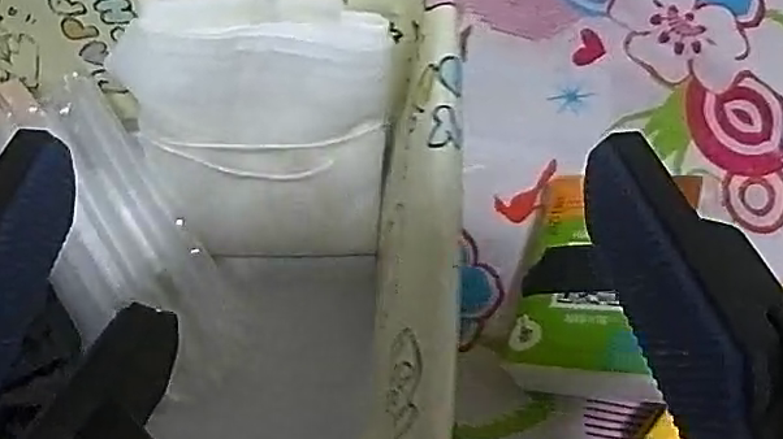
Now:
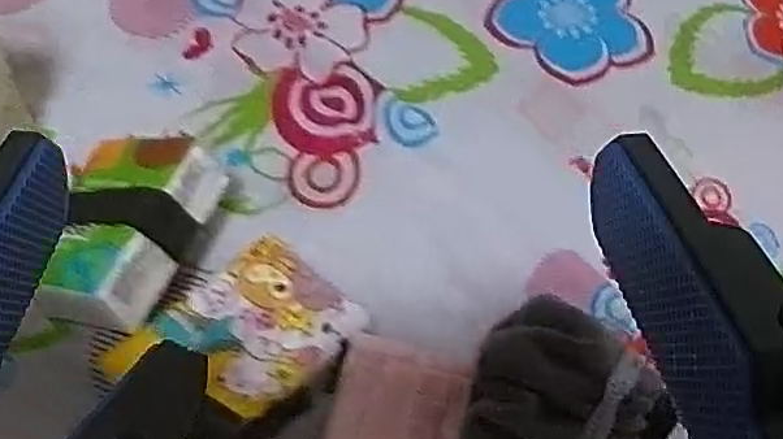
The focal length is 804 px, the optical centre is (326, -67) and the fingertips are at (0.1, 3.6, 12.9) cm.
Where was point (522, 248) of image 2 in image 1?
out of view
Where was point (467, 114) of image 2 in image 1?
out of view
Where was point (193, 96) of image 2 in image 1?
[604, 110]
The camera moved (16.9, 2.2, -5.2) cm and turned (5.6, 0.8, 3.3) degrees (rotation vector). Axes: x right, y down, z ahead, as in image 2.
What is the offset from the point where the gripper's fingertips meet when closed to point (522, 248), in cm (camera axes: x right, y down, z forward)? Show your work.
In image 1: out of view, so can't triangulate
Estimated depth ≈ 27.1 cm
Right of the camera ≈ 7.2 cm
Down from the camera ≈ 11.5 cm
From the fingertips = (right, down, depth) − fingertips = (7.2, 11.5, 27.1) − (0.1, 3.6, 12.9) = (7.1, 7.9, 14.2) cm
Between the fingers? no
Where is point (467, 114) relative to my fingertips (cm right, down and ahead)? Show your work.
In image 1: out of view, so can't triangulate
Estimated depth ≈ 32.7 cm
Right of the camera ≈ 5.9 cm
Down from the camera ≈ 7.6 cm
From the fingertips = (right, down, depth) − fingertips = (5.9, 7.6, 32.7) − (0.1, 3.6, 12.9) = (5.8, 4.0, 19.8) cm
Between the fingers? no
